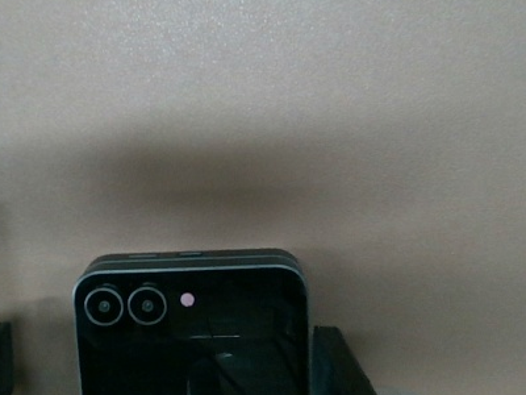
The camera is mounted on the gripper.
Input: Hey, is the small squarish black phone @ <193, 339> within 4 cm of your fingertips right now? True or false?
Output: true
